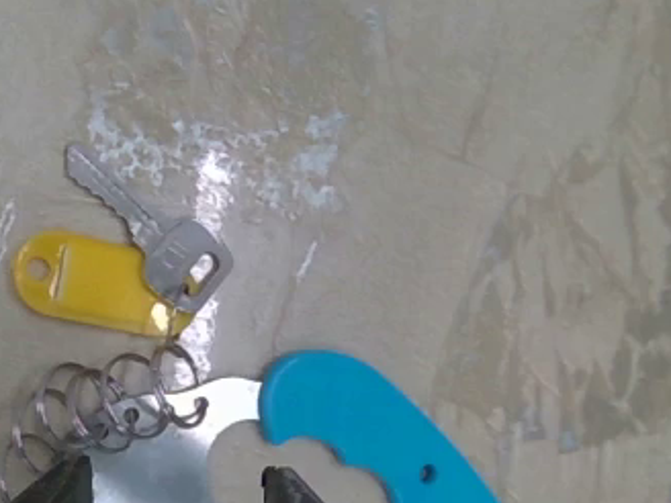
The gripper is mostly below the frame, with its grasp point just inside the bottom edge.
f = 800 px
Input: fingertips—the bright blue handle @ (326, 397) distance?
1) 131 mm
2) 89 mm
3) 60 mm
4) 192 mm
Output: 2
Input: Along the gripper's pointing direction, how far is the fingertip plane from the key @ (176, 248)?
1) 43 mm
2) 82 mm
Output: 2
